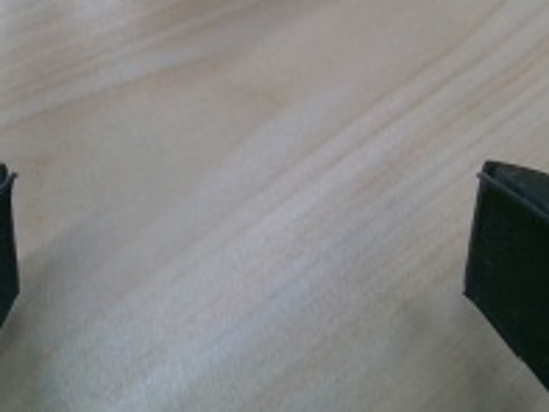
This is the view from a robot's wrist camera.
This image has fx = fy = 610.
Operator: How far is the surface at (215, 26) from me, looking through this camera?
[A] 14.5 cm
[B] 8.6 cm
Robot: A
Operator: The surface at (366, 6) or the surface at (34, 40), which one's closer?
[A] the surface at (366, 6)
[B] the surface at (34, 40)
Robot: B
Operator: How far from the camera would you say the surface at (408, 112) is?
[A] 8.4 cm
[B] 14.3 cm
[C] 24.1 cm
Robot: B
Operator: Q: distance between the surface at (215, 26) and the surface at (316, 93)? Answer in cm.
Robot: 3.0 cm.
